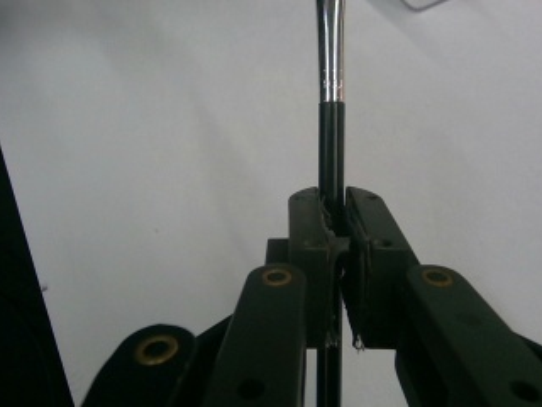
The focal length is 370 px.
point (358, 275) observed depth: 7.9 centimeters
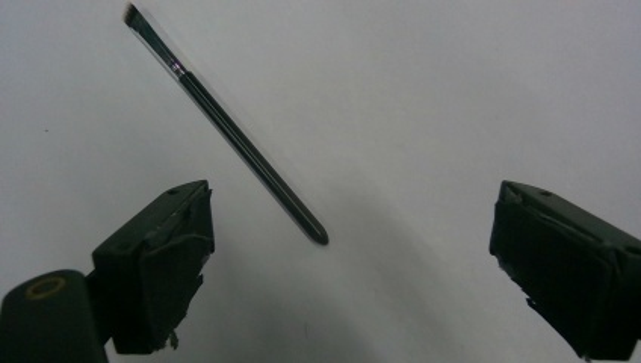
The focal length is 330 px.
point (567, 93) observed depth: 15.9 centimeters
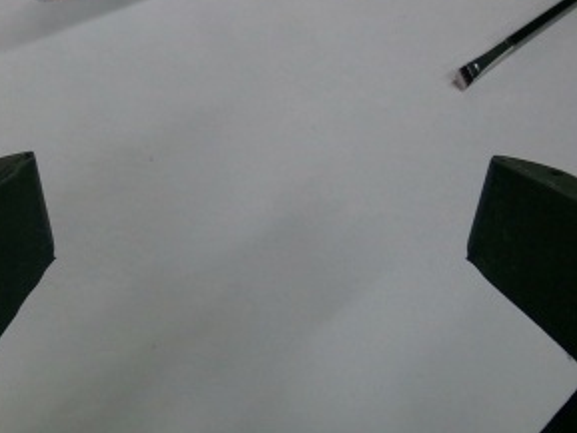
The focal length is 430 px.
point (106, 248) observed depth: 16.1 centimeters
